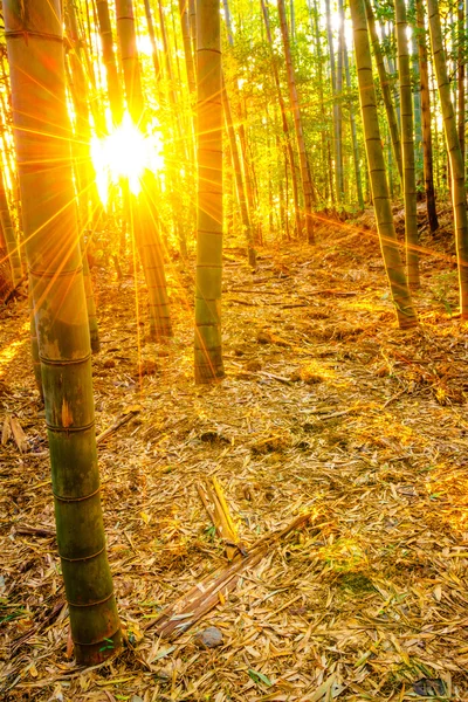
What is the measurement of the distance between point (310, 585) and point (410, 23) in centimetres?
1147

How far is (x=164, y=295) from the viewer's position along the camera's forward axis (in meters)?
5.31

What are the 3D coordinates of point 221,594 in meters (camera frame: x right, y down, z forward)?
(-0.05, 1.08, 1.96)

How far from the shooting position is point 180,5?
7578 mm

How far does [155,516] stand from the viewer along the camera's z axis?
2531 mm

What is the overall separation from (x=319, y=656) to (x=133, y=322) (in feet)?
18.2

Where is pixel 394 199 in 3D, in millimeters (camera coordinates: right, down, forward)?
(5448, -5131, 14969)

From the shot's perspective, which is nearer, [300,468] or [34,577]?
[34,577]

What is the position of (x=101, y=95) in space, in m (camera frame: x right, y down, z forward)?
(-1.60, -3.08, 5.33)

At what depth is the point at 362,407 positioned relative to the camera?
3.45 meters

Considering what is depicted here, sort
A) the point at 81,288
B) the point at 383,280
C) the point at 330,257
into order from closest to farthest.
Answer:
the point at 81,288
the point at 383,280
the point at 330,257

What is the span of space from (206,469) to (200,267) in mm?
1791

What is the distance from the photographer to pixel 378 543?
213 cm

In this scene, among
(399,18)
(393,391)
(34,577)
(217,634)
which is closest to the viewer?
(217,634)

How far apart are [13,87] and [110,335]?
500 centimetres

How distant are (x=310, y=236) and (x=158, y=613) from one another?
1187cm

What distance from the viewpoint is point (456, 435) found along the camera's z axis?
2.96 meters

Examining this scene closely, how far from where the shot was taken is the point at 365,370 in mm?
4184

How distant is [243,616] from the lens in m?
1.86

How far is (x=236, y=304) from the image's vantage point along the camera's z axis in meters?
7.20

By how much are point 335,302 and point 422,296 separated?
127cm

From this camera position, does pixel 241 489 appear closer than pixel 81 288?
No

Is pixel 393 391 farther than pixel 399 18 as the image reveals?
No
